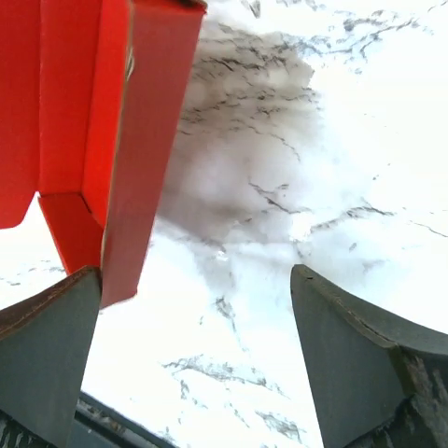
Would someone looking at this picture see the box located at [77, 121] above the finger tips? yes
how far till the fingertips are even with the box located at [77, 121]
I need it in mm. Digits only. 75
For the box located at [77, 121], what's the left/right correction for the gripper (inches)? 2 left
